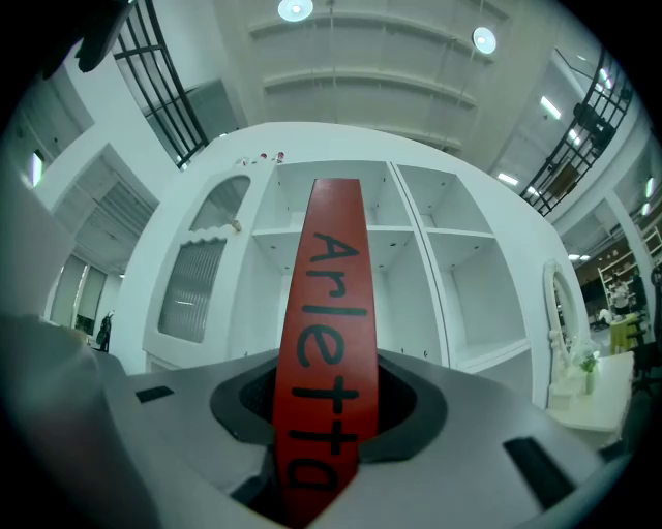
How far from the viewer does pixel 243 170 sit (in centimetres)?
46.6

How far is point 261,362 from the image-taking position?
7.6 centimetres

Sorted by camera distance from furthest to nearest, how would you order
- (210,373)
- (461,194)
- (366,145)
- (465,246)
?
(366,145) > (461,194) > (465,246) > (210,373)

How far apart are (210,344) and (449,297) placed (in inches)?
28.47

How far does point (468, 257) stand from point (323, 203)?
583 mm

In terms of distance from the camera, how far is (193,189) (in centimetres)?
86.2

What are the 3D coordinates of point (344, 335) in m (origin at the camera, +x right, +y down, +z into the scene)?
(0.006, 0.034, 0.074)

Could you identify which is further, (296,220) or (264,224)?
(296,220)

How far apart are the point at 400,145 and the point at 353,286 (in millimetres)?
1582

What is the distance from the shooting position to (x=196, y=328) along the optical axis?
0.253 metres

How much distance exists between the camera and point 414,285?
1.144 ft

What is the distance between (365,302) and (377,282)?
0.482m

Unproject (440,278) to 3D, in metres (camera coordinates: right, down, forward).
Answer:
(0.228, 0.025, 0.290)

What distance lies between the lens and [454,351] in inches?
8.89

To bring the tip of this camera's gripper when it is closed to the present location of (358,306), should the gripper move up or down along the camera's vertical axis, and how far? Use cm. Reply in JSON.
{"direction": "up", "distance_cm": 3.2}

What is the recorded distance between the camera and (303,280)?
0.089 meters

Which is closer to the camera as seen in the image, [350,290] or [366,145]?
[350,290]

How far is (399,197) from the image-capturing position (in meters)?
0.409

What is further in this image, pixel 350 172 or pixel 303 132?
pixel 303 132

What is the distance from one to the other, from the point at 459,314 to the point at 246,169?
3.086ft

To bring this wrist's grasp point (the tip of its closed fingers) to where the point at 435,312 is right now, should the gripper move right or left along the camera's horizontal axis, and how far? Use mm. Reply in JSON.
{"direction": "right", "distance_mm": 207}

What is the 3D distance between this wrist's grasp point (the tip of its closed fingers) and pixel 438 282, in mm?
290

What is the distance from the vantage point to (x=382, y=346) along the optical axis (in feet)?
1.479

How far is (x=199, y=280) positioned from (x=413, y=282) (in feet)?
1.683

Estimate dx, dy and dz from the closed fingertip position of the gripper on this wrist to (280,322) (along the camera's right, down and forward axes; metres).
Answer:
(-0.162, 0.133, 0.379)

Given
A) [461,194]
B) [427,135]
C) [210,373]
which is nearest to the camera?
[210,373]

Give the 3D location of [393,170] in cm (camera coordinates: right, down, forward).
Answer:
(20.8, -32.4, 45.7)
